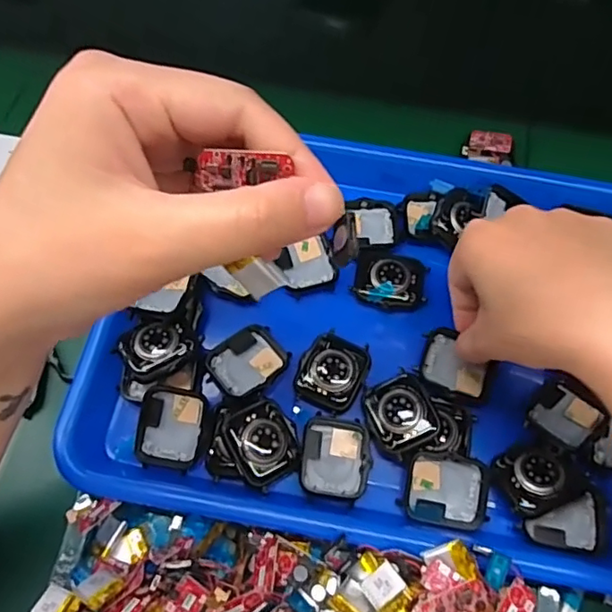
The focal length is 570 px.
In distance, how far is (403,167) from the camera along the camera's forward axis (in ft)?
1.243

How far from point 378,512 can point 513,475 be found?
74 millimetres

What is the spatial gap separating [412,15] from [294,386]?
93.1 cm

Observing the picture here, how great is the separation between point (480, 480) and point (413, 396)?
0.056 m

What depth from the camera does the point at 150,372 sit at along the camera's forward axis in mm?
317

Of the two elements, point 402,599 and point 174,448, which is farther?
point 174,448

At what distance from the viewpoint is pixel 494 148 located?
420 millimetres

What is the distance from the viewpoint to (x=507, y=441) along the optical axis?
31.5cm

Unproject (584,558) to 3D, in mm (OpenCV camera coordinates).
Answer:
(142, 129, 292)

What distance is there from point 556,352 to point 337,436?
0.132 m

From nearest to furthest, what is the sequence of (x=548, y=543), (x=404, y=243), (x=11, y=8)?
(x=548, y=543)
(x=404, y=243)
(x=11, y=8)

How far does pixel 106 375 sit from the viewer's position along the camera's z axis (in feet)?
1.058

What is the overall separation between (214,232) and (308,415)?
0.196 metres

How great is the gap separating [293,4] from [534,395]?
0.894 metres

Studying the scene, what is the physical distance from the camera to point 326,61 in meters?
1.045

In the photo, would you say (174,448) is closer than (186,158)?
No

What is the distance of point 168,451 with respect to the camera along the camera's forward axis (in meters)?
0.318

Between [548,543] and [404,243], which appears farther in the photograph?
[404,243]

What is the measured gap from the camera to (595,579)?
28.7 centimetres

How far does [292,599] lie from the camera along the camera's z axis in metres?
0.271

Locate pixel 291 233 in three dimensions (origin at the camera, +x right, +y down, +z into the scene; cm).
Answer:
(-0.4, -2.0, 15.8)

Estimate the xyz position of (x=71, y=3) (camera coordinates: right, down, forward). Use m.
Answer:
(-0.566, -0.730, 1.375)

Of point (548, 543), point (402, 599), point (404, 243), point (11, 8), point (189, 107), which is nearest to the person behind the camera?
point (189, 107)
